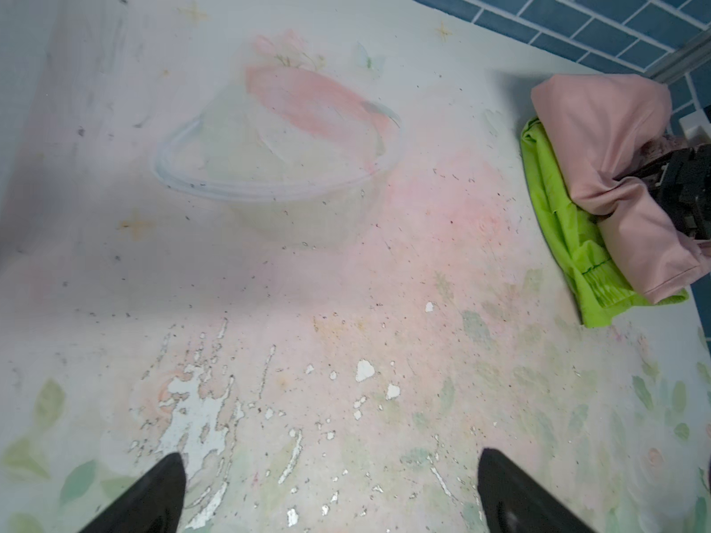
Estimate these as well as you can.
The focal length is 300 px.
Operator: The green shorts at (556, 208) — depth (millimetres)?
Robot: 434 millimetres
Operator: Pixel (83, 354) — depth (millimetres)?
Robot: 196 millimetres
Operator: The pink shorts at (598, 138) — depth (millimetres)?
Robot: 419 millimetres
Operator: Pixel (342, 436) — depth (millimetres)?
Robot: 260 millimetres
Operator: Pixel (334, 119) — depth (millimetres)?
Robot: 341 millimetres
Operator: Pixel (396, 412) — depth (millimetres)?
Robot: 287 millimetres
